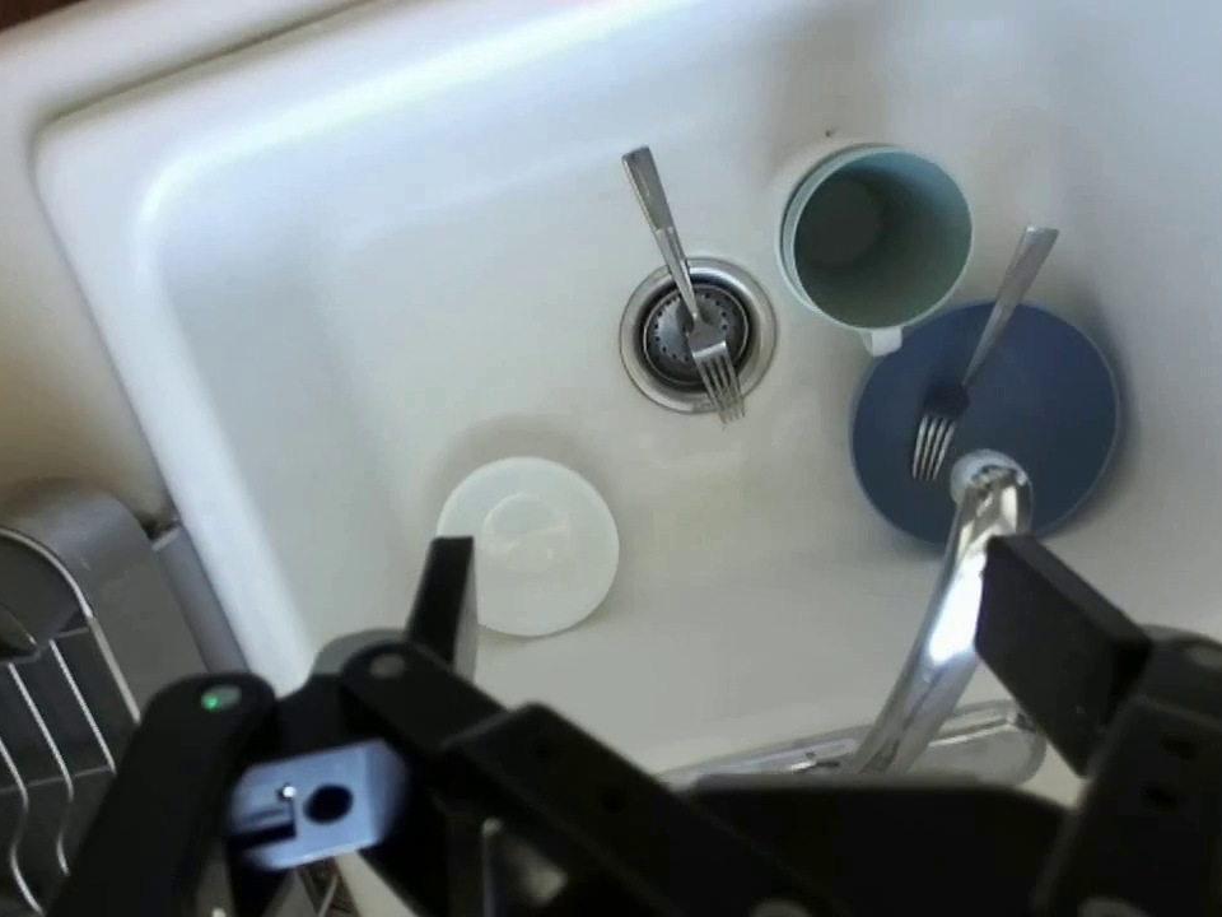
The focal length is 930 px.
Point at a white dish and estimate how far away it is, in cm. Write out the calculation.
Pixel: (549, 547)
Endpoints: (494, 461), (572, 625)
Span in the image = √((572 - 494)² + (625 - 461)²) = 182 px
Physical span ≈ 13.7 cm
Distance from the camera = focal length × physical span / span in the image = 930 × 13.7 / 182 = 70.0 cm
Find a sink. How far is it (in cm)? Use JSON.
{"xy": [344, 383], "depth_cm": 66.7}
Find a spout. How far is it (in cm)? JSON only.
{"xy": [948, 611], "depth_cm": 37.9}
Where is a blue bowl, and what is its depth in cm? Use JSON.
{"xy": [1057, 395], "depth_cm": 61.6}
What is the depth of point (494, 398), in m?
0.69
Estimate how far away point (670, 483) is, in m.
0.71
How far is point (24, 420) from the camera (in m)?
0.53
